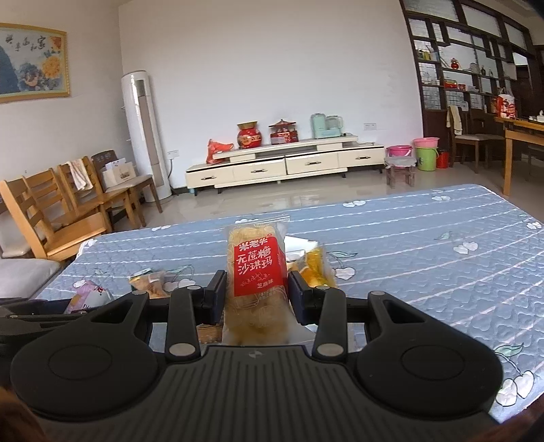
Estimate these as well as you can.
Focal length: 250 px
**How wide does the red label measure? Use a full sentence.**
The span of the red label from edge to edge is 2.5 centimeters.

